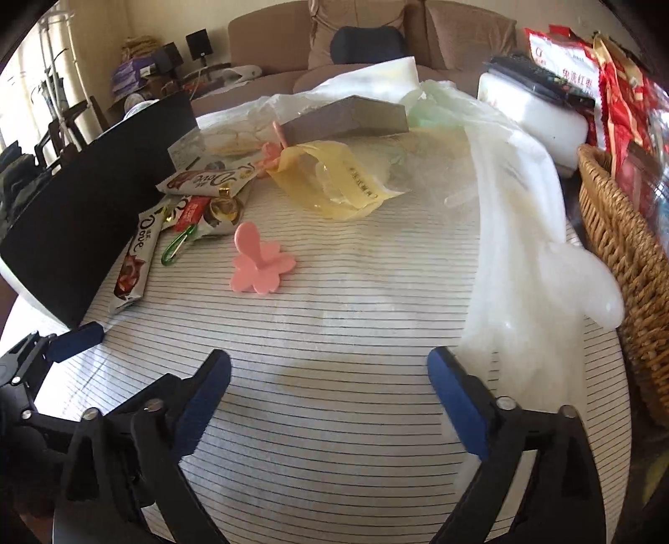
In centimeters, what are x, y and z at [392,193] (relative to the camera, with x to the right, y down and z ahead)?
(3.8, -5.1, 14.6)

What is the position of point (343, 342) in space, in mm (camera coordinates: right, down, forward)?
(7, 31, 124)

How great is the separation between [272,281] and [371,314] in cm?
6.0

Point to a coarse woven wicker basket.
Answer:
(627,268)

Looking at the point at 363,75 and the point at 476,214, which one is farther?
the point at 363,75

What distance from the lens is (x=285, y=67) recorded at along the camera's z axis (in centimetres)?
104.8

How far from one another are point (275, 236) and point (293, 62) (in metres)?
1.419

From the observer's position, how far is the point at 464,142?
18.5cm

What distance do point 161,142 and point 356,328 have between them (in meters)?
0.317

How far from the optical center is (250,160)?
10.18 inches

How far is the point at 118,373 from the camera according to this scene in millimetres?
121

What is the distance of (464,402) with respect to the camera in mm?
72

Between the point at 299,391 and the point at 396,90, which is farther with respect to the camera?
the point at 396,90

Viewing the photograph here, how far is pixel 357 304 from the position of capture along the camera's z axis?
136 mm

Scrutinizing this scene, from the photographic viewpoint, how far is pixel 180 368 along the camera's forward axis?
0.404ft

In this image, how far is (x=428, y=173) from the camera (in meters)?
0.183

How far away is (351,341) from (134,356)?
0.463 feet

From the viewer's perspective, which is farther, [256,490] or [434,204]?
[434,204]
